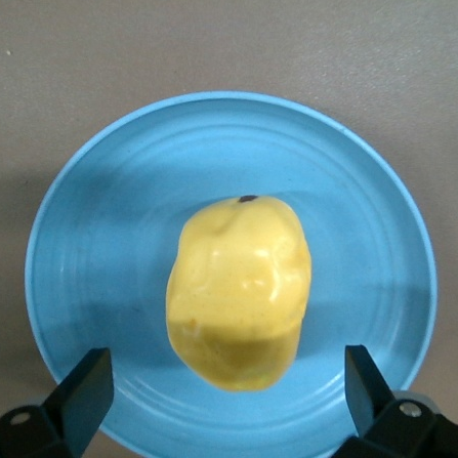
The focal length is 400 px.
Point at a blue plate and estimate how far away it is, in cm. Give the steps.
Location: (190, 151)
Edge pixels: (26, 275), (434, 275)
Size in the image = 434 − 26 = 408 px
Physical size ≈ 19.3 cm
Depth = focal length × physical size ÷ size in the image = 400 × 19.3 ÷ 408 = 18.9 cm
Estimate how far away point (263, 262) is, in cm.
16.2
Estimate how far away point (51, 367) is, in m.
0.201
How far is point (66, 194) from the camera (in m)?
0.186
